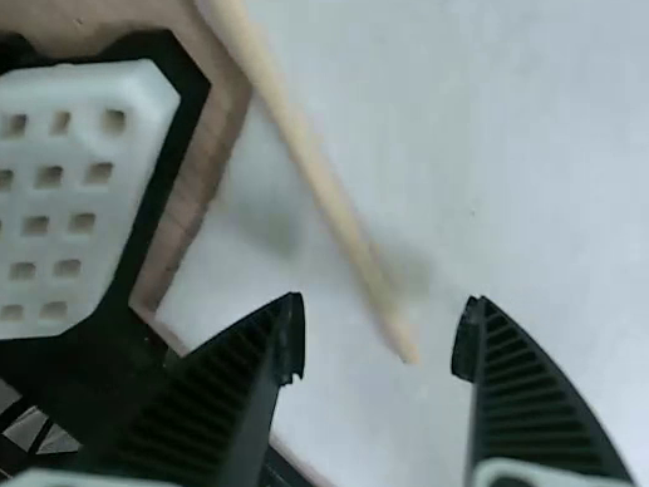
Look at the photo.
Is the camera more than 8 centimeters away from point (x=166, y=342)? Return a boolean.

True

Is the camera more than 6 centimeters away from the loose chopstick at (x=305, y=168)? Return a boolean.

True

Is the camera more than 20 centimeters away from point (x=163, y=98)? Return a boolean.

False

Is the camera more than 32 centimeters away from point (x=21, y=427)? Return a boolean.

False

